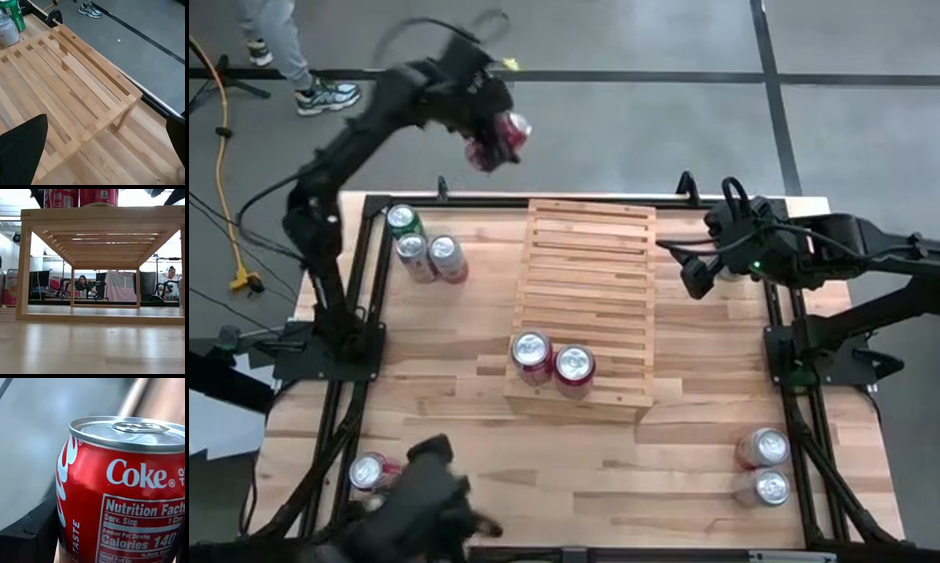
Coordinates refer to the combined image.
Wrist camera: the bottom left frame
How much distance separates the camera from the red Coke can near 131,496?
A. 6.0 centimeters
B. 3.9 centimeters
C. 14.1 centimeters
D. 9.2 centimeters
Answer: A. 6.0 centimeters
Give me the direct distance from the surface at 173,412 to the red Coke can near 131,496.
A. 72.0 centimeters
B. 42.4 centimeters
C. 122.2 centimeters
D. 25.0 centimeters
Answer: B. 42.4 centimeters
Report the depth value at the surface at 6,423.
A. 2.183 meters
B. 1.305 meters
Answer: B. 1.305 meters
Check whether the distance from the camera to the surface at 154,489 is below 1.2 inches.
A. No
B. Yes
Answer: A. No
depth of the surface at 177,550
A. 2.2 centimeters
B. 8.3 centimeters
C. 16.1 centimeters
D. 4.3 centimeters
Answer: B. 8.3 centimeters
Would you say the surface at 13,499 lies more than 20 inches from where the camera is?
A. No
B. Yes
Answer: B. Yes
